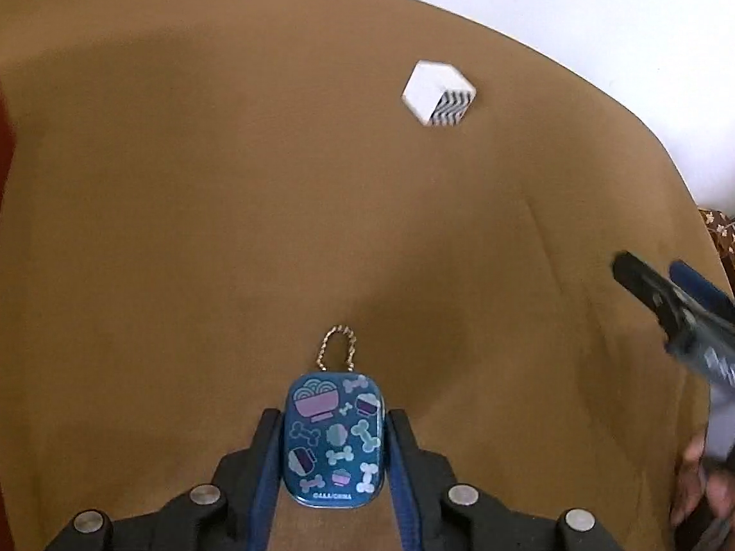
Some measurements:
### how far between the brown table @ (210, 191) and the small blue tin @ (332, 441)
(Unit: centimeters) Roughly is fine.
13 cm

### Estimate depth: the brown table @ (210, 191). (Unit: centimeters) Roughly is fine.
18 cm

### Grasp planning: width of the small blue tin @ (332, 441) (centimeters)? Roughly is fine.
3 cm

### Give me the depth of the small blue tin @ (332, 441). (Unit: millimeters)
102 mm

